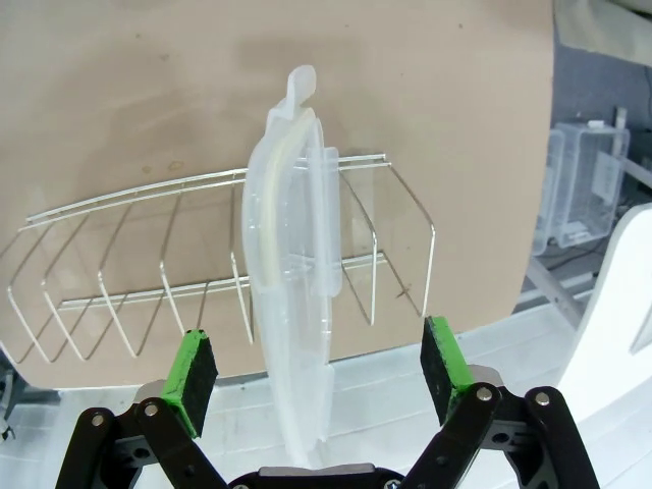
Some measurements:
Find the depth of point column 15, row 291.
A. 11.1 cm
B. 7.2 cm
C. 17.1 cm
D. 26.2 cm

D

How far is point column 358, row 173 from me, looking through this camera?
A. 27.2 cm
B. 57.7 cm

A

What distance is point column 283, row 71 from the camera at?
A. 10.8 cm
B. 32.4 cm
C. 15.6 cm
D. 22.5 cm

D

